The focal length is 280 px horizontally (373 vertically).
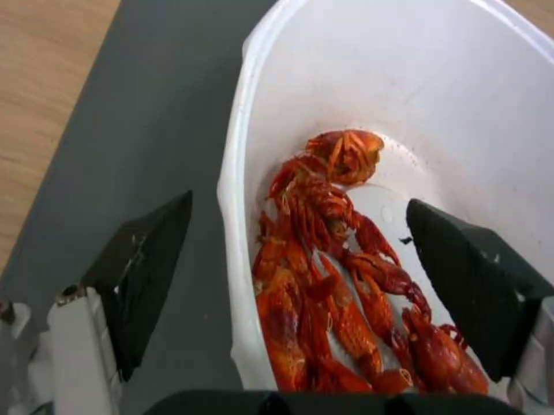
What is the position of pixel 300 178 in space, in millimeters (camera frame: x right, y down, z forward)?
(13, -12, 151)

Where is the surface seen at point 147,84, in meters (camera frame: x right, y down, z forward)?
(-0.095, -0.069, 0.206)

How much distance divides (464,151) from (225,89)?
0.580 ft

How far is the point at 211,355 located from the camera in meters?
0.163

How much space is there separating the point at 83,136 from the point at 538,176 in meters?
0.281

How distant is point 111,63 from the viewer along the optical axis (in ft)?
0.669

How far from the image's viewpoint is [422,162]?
205mm

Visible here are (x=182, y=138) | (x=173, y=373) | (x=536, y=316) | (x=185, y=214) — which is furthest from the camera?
(x=182, y=138)

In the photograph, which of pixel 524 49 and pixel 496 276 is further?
pixel 524 49

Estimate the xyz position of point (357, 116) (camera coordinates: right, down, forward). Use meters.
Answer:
(0.058, -0.050, 0.202)

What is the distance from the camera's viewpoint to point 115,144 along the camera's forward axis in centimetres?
18.5

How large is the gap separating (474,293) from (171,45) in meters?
0.232

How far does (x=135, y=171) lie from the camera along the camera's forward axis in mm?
183

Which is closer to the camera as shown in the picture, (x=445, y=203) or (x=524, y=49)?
(x=524, y=49)

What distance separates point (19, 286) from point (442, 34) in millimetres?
266

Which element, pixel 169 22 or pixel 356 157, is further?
pixel 169 22

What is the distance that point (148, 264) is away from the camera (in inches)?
3.56

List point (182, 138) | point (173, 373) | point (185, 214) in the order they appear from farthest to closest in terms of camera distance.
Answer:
point (182, 138)
point (173, 373)
point (185, 214)

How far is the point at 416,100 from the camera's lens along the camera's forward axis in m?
0.195

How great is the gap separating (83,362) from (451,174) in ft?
0.717

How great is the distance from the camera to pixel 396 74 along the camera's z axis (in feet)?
0.622

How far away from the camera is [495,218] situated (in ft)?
0.588

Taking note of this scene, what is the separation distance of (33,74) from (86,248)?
10.3cm
